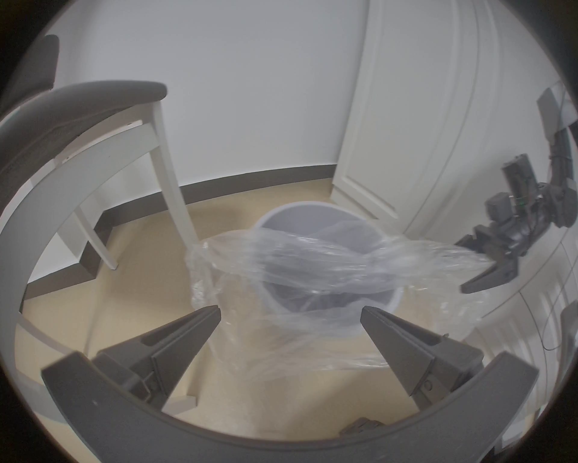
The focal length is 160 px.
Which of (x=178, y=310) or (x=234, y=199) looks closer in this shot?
(x=178, y=310)

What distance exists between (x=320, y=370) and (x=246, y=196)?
2.329ft

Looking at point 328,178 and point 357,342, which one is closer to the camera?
point 357,342

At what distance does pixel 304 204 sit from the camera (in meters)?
0.286

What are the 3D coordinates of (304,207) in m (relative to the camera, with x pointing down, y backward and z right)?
(-0.046, -0.289, 0.029)

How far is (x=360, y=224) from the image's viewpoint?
27.6 centimetres

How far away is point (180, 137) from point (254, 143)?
0.304 metres

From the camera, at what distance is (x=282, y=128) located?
0.623 metres

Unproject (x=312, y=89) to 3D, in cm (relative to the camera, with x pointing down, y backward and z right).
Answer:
(-64.2, -54.0, 10.6)

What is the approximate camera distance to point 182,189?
1.907ft

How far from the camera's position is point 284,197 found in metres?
0.741

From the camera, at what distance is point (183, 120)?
1.370ft

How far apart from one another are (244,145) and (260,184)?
21.4 centimetres

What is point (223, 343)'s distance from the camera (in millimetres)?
287

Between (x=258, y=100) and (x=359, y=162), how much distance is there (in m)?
0.471

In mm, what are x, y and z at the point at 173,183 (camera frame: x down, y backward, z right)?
(-86, -231, -205)

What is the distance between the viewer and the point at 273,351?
0.941 feet

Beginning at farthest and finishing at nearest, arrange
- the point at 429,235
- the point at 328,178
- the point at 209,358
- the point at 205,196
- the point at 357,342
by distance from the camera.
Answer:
the point at 328,178 → the point at 205,196 → the point at 429,235 → the point at 357,342 → the point at 209,358

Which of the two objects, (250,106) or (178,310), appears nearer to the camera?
(178,310)

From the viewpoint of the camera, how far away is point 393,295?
16.1 centimetres

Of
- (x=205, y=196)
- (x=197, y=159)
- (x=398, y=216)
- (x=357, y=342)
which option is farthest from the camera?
(x=205, y=196)

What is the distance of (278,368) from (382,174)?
642 millimetres

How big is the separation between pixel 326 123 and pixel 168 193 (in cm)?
79.1
